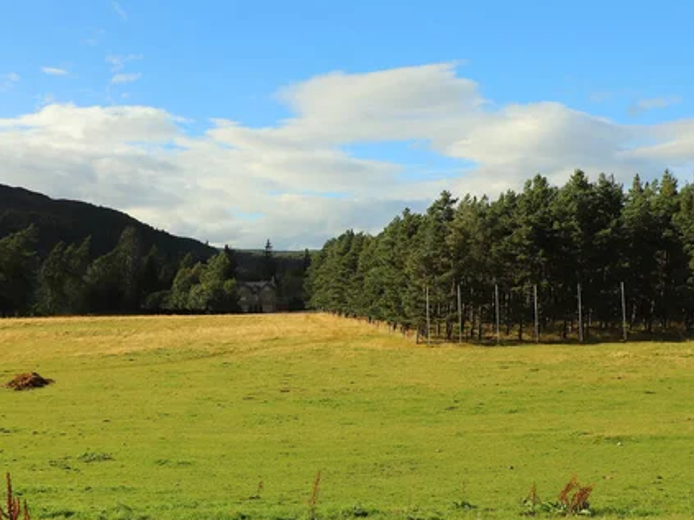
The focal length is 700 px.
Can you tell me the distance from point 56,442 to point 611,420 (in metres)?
26.7

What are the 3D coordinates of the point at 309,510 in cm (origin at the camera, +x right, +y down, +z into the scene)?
(-98, 638, 1786)

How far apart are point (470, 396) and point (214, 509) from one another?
94.4 ft

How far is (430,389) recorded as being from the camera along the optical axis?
47525mm

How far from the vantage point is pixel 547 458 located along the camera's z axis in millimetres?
27383

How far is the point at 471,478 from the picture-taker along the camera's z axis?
23.9 m

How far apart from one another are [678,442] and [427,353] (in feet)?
144

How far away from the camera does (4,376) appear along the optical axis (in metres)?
54.4

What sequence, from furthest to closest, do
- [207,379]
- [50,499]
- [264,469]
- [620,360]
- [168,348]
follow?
[168,348], [620,360], [207,379], [264,469], [50,499]

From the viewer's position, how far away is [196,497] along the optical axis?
2009 cm

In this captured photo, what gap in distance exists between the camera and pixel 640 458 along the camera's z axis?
89.2 feet

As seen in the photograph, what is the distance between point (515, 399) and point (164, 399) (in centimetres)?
2163

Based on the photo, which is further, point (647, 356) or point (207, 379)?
point (647, 356)

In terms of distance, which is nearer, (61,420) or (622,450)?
(622,450)

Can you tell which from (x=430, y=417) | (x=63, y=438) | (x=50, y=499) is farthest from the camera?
(x=430, y=417)

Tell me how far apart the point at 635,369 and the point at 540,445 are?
31.3m

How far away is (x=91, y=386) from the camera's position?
163ft

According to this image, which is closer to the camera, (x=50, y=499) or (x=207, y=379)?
(x=50, y=499)

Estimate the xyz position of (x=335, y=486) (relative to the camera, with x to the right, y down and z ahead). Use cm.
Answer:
(-39, 722, 2245)

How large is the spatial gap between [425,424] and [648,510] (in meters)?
18.2

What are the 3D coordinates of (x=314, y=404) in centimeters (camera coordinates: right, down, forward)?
(-201, 867, 4200)

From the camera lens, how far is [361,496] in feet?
68.4

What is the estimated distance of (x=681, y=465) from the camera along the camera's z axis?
2581cm
